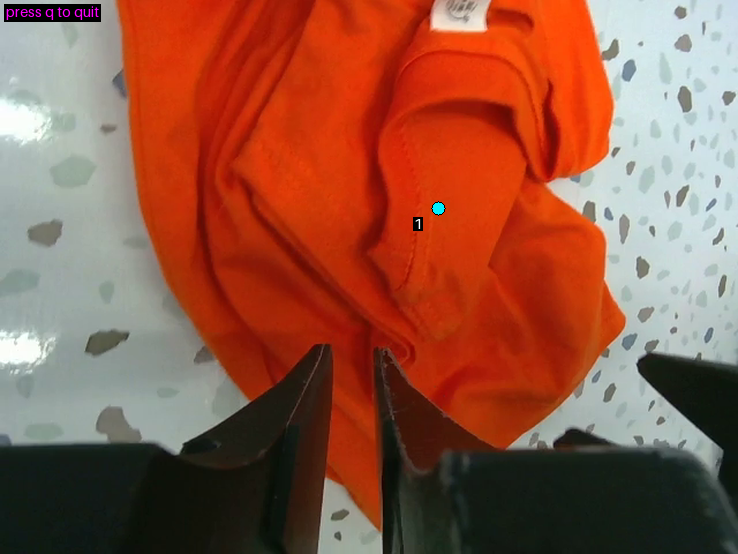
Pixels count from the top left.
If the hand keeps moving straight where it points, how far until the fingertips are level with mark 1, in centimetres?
6.4 centimetres
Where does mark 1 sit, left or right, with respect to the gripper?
right
